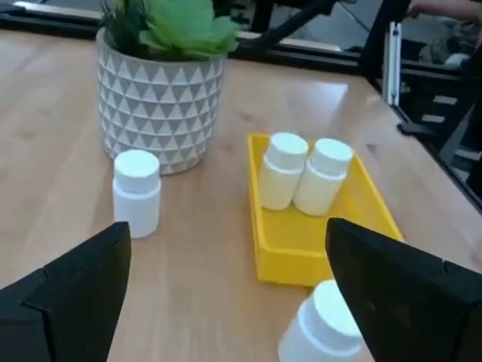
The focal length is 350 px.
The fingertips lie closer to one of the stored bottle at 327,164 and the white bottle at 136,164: the white bottle.
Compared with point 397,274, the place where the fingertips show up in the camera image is higher.
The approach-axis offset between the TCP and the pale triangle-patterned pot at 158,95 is 0.228 m.
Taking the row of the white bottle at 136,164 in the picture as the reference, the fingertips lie below it.
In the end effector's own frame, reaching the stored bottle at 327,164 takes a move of 0.110 m to the right, 0.049 m down and 0.206 m forward.
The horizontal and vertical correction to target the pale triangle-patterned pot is 0.043 m to the left and 0.009 m up.
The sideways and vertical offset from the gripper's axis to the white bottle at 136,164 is 0.056 m to the left and 0.037 m down.
